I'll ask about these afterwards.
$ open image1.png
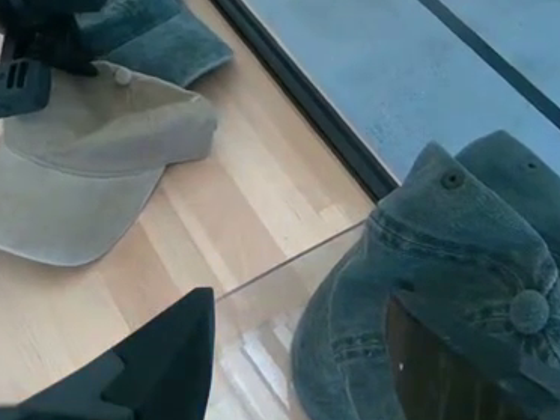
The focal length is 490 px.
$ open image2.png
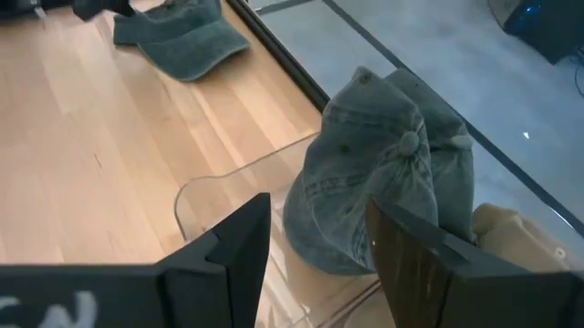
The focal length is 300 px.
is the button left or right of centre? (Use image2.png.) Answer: Right.
